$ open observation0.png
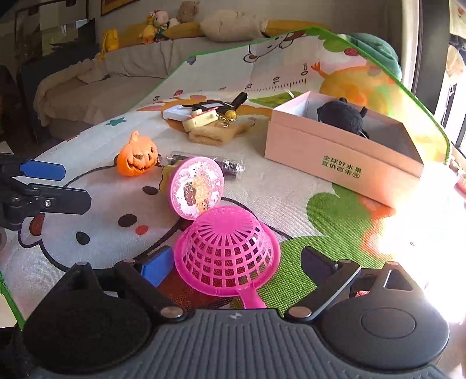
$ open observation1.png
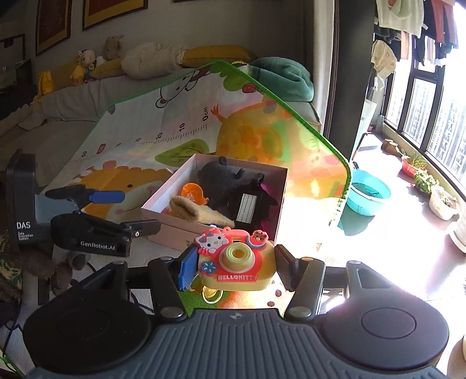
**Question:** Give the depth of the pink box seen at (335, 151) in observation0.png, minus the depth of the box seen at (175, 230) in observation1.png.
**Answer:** -2.8 in

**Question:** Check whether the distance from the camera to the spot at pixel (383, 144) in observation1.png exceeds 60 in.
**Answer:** yes

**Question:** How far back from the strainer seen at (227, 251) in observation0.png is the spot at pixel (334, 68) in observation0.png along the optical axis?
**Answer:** 13.5 in

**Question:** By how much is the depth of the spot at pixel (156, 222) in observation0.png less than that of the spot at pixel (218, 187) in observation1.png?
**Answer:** 7.6 in

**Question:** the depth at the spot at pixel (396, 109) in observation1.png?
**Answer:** 97.3 in

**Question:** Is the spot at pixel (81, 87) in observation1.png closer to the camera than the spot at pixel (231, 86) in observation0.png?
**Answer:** no

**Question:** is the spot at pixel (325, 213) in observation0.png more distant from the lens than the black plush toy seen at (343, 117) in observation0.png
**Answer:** no

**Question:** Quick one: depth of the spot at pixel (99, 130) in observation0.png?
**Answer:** 13.4 in

